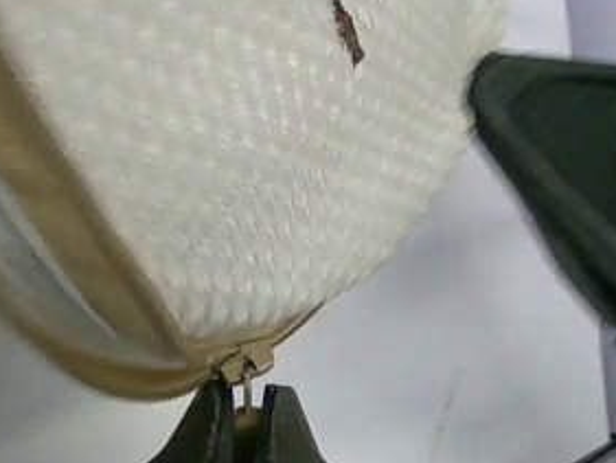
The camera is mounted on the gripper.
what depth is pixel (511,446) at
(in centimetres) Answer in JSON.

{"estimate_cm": 51.2}

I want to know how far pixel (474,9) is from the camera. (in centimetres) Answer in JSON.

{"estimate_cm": 18.1}

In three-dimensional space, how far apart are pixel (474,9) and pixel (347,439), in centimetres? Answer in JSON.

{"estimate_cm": 25.0}

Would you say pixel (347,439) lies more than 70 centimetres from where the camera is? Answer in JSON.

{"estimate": false}

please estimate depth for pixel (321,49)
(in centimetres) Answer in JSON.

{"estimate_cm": 14.1}

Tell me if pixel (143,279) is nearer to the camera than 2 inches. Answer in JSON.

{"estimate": false}

